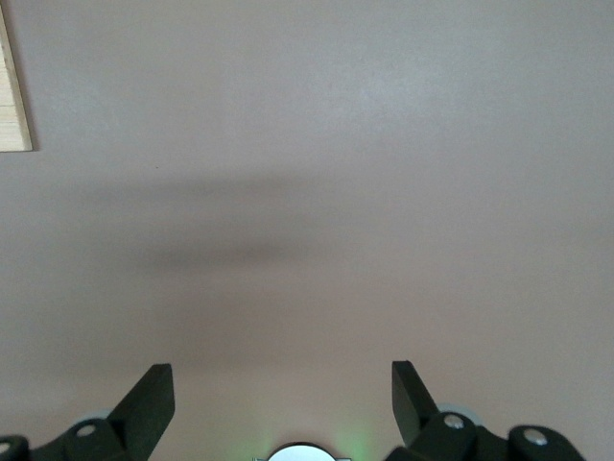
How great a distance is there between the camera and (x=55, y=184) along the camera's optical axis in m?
0.568

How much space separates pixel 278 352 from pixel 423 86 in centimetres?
47.9

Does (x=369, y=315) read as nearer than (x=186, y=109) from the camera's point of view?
No

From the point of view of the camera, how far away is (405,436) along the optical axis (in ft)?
0.429

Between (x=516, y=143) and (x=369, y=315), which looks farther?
(x=369, y=315)

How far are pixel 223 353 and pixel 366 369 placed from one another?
0.251m

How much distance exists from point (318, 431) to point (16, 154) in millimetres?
681

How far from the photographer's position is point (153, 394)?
5.12 inches

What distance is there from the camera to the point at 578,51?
1.645 feet

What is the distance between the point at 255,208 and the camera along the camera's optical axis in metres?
0.572

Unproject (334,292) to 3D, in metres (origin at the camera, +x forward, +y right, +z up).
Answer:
(0.606, 0.041, -0.098)

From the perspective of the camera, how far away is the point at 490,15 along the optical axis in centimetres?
49.2

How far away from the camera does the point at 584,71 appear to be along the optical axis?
1.666 feet

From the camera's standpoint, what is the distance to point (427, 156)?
21.43 inches

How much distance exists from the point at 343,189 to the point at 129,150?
0.326 m

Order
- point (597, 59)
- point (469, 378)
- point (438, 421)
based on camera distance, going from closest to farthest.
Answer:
point (438, 421), point (597, 59), point (469, 378)

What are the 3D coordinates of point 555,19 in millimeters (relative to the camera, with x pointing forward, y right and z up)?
(492, 329, 283)
